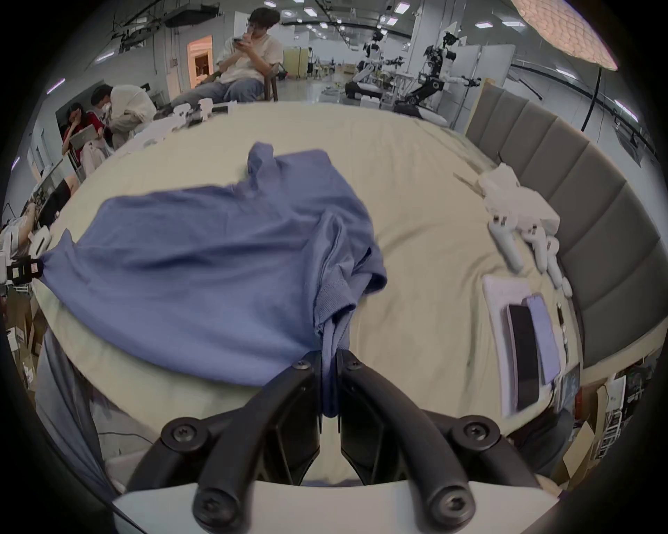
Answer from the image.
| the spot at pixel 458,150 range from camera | 0.547 meters |
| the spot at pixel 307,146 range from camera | 0.405 meters |
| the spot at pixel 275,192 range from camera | 0.254 meters |
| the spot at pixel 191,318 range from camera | 0.156 meters |
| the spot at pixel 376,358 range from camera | 0.181 meters |
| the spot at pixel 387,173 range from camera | 0.367 meters |
